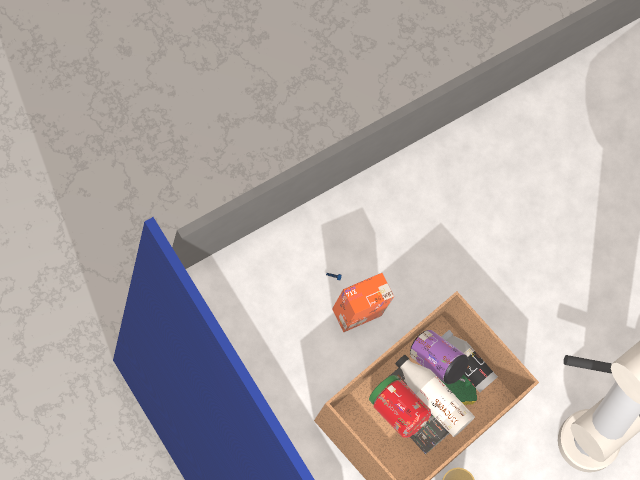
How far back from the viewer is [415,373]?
4.661 metres

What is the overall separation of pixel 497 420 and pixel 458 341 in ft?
0.627

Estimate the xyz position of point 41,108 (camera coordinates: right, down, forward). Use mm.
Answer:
(-697, -329, 5545)

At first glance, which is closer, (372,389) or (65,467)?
(372,389)

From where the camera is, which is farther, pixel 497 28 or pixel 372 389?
pixel 497 28

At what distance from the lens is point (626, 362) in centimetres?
425.5

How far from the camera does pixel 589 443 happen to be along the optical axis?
4.660 meters

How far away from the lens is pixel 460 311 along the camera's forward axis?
4.758 m

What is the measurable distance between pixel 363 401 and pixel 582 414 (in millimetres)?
478

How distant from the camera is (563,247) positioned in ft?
16.266

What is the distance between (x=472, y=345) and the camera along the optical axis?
4.838 metres

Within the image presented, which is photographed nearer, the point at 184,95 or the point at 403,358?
the point at 403,358

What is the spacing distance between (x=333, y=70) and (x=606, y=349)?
3.929ft

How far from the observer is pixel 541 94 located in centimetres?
505.9

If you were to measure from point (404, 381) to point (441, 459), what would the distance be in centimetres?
20.2

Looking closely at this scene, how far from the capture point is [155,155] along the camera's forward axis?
5.552 meters

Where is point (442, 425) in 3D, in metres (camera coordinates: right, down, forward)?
(0.258, 0.390, 4.665)

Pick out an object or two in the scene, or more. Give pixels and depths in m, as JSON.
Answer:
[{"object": "jar", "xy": [400, 406], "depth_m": 4.583}, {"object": "box", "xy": [362, 302], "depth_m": 4.684}]
